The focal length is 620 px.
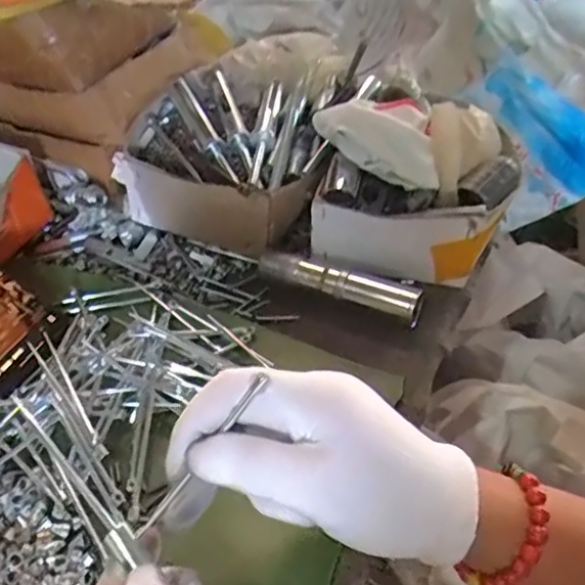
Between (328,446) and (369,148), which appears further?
(369,148)

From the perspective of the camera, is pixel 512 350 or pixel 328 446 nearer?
pixel 328 446

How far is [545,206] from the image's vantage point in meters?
0.824

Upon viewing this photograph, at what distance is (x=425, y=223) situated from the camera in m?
0.430

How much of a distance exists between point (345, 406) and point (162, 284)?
24.8 cm

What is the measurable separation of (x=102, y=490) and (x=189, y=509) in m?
0.101

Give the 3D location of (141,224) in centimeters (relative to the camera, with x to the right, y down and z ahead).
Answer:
(-12.3, -5.5, 50.2)

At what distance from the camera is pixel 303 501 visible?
247 millimetres

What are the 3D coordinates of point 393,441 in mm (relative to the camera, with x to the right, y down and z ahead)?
(41, 61, 253)

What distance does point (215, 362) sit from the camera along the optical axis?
39.9 cm

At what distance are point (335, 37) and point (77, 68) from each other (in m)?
0.903

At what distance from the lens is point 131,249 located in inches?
19.35

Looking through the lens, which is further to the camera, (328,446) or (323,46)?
(323,46)

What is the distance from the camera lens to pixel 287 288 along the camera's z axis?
0.457 meters

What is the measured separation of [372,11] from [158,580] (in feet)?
4.174

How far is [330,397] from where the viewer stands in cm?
25.5

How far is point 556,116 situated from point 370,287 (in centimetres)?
43.5

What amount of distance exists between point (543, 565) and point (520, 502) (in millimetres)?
40

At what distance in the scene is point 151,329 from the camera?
398 millimetres

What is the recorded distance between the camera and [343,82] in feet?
1.796

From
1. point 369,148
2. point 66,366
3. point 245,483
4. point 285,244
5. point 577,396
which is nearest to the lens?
point 245,483

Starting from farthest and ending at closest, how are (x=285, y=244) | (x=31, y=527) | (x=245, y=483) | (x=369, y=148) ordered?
(x=285, y=244) > (x=369, y=148) > (x=31, y=527) > (x=245, y=483)

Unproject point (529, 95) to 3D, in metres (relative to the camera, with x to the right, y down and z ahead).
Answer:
(0.278, -0.231, 0.725)
